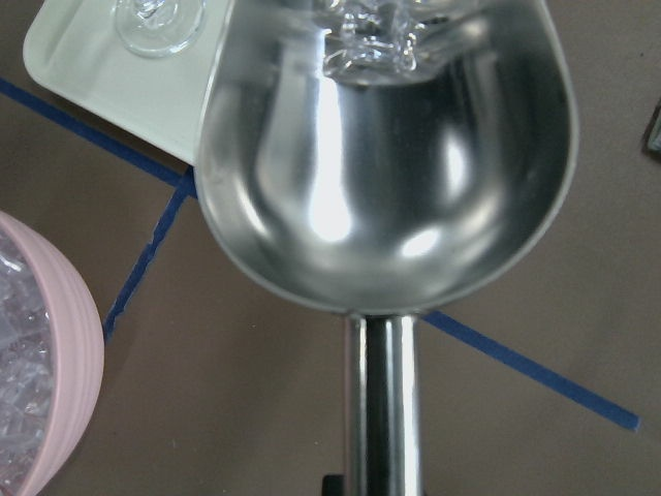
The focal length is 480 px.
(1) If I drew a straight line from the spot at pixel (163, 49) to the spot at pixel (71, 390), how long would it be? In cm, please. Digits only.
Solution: 23.8
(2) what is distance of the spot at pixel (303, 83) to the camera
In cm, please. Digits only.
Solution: 18.0
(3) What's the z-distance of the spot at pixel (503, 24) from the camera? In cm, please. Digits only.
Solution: 18.6
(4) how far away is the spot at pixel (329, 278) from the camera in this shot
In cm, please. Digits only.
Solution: 16.1
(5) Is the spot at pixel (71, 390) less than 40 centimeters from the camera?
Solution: Yes.
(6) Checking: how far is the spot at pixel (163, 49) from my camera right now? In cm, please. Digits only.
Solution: 34.3
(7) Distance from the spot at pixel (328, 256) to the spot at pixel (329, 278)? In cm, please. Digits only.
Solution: 0.9
